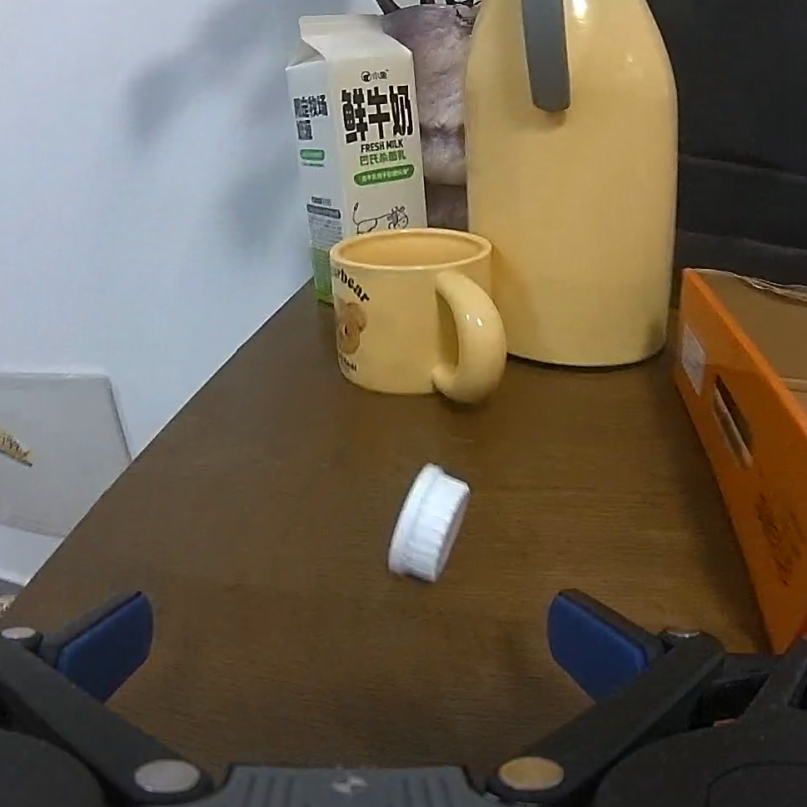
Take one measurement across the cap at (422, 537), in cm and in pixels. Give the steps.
Physical size ≈ 3.8 cm
Edges: (410, 574), (446, 473)
Size in the image = √((446 − 410)² + (574 − 473)²) = 107 px
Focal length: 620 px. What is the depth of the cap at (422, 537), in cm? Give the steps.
Depth = focal length × physical size ÷ size in the image = 620 × 3.8 ÷ 107 = 22.0 cm
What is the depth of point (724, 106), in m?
0.37
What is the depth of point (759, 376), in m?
0.20
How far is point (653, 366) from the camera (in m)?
0.36
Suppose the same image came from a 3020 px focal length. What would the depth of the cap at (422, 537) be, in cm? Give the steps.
Depth = focal length × physical size ÷ size in the image = 3020 × 3.8 ÷ 107 = 107.3 cm
